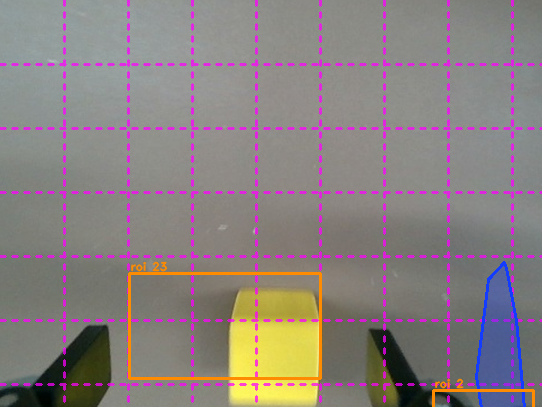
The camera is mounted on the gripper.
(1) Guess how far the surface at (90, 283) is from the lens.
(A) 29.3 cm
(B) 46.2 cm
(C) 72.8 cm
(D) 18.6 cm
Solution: A
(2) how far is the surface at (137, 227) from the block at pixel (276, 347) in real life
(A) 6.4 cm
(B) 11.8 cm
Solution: B
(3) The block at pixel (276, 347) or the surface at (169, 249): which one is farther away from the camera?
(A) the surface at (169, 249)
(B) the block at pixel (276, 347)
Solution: A
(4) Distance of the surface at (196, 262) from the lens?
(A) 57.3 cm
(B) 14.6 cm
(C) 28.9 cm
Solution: C
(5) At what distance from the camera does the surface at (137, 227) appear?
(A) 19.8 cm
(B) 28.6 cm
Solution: B
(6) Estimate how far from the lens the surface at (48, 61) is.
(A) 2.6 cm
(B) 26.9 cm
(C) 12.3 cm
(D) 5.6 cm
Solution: B
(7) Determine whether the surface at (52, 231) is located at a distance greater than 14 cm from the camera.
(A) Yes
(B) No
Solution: A
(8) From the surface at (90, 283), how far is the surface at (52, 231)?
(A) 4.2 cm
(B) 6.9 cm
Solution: A
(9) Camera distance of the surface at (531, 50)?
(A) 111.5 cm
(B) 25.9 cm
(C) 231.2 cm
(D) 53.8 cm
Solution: B
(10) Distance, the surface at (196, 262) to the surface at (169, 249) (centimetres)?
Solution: 1.9 cm
